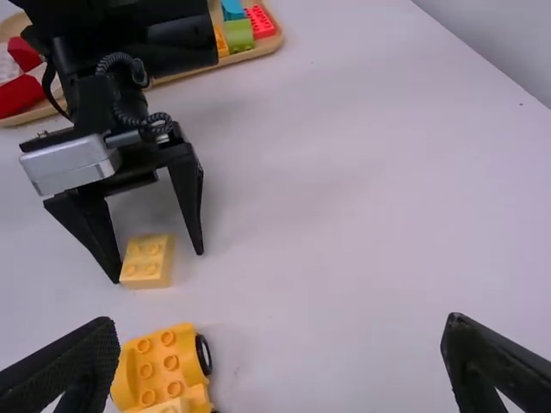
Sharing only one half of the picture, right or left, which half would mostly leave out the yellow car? Right
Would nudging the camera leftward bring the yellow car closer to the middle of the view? Yes
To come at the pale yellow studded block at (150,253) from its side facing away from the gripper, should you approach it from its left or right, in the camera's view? Left
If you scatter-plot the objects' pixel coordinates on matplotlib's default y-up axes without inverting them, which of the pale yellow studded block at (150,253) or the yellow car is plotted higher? The yellow car
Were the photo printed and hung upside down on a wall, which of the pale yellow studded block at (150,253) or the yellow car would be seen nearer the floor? The pale yellow studded block
